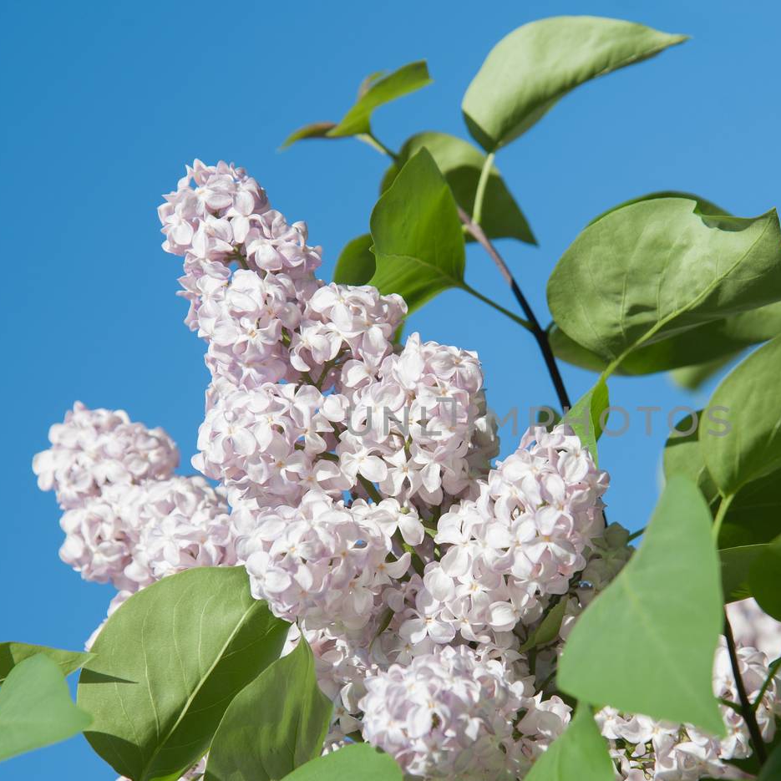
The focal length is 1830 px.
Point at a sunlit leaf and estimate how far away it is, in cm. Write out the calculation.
Pixel: (655, 621)
Endpoints: (628, 712), (695, 487)
Span in the image = √((695 - 628)² + (712 - 487)²) = 235 px
Actual span ≈ 4.9 cm
Depth = focal length · actual span / span in the image = 1830 · 4.9 / 235 = 38.2 cm
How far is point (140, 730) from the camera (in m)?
0.502
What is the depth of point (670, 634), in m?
0.380
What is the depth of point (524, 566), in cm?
47.5
